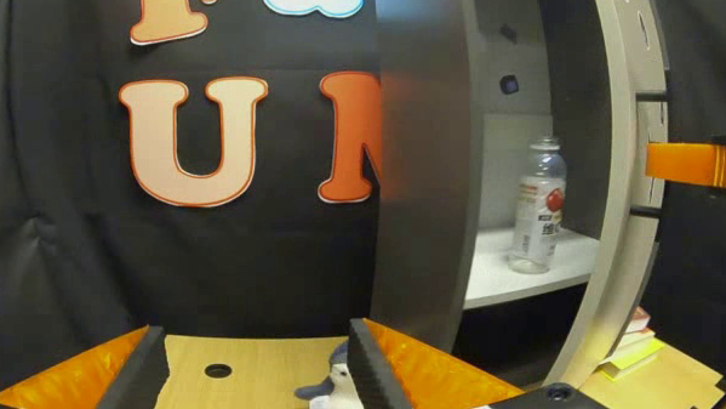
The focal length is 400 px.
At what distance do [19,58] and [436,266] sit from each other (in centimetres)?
99.2

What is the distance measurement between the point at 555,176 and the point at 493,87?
301mm

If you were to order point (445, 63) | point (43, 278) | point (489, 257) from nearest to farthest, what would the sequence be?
1. point (445, 63)
2. point (489, 257)
3. point (43, 278)

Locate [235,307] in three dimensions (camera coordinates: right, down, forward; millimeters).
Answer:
(-287, 287, 863)

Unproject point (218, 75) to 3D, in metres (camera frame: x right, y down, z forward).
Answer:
(-0.302, -0.315, 0.748)

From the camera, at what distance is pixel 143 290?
2.665ft

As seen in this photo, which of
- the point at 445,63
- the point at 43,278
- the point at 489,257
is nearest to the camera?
the point at 445,63

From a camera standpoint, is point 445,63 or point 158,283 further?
point 158,283

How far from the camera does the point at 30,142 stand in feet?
2.042

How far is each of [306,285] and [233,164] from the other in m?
0.359

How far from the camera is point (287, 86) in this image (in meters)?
0.784

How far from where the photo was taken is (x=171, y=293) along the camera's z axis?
82.6 centimetres

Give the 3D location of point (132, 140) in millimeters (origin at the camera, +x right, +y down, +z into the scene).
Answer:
(-497, -153, 724)

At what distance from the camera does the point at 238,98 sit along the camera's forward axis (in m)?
0.758

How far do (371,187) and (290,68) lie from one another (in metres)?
0.344

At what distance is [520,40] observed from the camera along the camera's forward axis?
69.5 cm

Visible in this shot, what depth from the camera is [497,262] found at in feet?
1.780

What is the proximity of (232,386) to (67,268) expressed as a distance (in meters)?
0.498

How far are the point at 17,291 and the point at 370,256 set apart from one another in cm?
80.4

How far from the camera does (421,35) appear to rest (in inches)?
18.50

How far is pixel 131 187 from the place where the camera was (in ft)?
2.496

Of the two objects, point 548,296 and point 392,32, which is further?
point 548,296

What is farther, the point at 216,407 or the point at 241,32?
the point at 241,32
